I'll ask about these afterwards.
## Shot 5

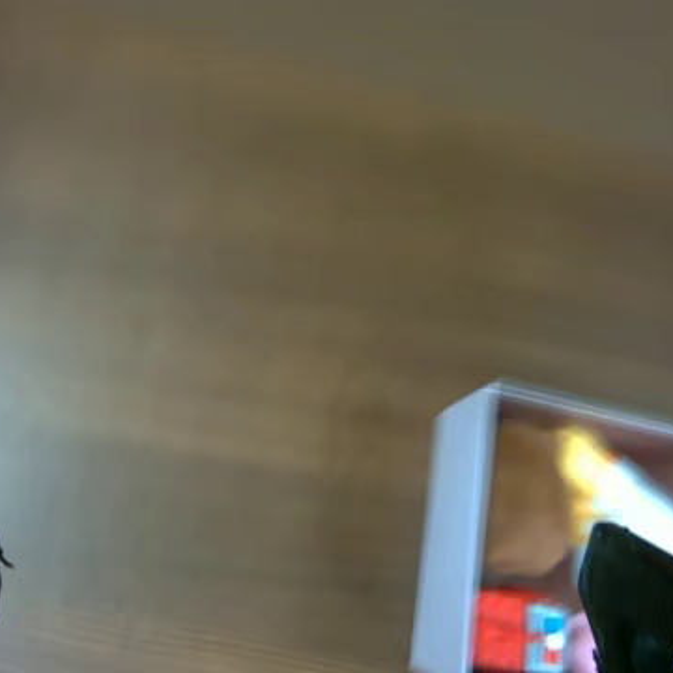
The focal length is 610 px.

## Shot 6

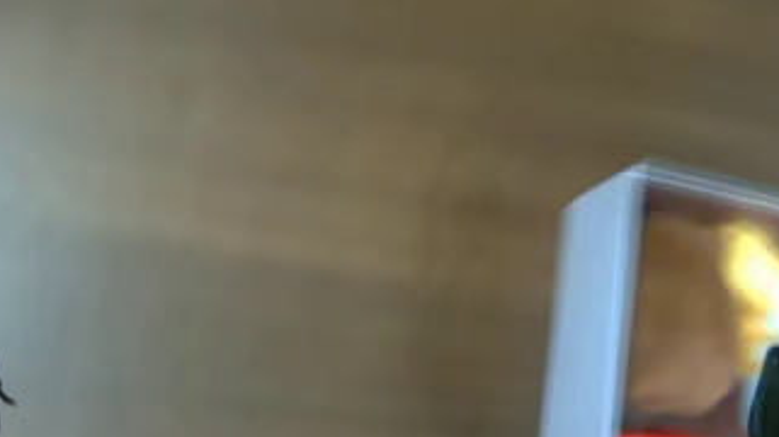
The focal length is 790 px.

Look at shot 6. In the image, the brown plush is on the right.
